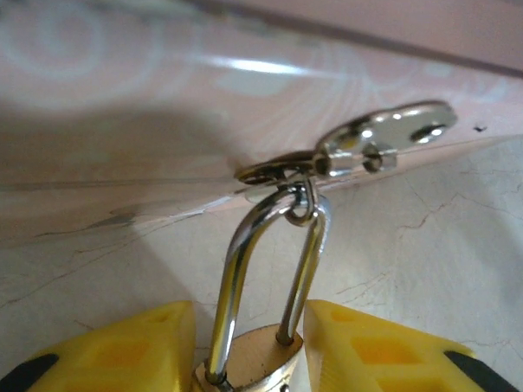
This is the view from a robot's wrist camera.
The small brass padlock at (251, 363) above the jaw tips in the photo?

no

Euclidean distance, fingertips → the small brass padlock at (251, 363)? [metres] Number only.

0.012

